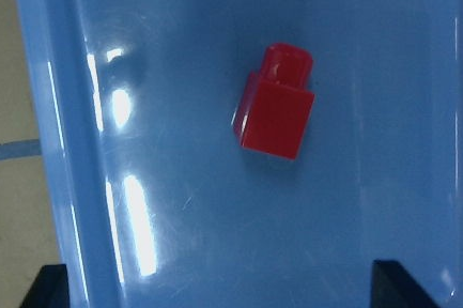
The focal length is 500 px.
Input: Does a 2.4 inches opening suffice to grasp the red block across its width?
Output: Yes.
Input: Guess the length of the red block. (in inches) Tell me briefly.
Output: Roughly 2.3 inches.
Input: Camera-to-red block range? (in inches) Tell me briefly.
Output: I'd estimate 10.2 inches.
